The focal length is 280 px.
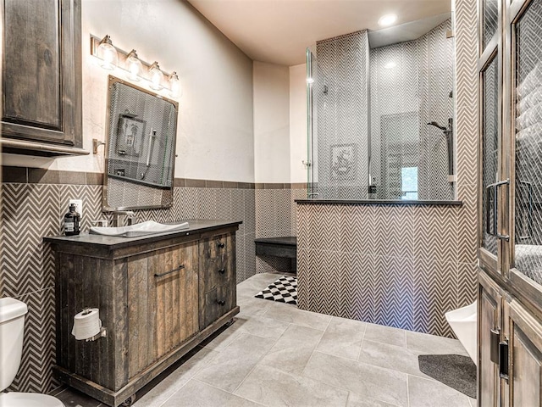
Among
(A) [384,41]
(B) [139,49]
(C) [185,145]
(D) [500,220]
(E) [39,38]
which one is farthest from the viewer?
(A) [384,41]

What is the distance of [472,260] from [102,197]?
108 inches

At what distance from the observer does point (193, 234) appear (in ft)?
6.25

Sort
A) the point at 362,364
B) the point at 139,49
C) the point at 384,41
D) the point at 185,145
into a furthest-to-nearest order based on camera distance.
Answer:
the point at 384,41 > the point at 185,145 > the point at 139,49 > the point at 362,364

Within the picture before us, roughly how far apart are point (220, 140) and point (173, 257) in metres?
1.85

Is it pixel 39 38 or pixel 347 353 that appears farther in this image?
pixel 347 353

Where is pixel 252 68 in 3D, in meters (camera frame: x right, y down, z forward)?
(-0.26, -1.94, 4.01)

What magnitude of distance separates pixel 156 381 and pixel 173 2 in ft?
10.1

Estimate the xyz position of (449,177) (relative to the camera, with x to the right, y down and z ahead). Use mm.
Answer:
(1589, -230, 2488)

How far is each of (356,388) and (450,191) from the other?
1777 mm

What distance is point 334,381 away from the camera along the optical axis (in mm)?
1662

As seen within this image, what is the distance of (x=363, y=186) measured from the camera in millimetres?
3385

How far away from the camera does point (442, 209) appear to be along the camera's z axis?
2.19 metres

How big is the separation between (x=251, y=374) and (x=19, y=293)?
54.3 inches

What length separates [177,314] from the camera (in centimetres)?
178

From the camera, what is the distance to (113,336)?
1.40 meters

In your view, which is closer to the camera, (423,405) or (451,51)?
(423,405)

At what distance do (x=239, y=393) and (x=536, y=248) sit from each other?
1.54 m

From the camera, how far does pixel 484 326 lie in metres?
1.05

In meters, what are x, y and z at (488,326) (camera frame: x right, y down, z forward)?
(0.78, 0.44, 1.01)

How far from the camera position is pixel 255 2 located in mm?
2764

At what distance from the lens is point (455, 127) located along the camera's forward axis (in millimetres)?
2256

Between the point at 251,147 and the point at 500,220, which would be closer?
the point at 500,220
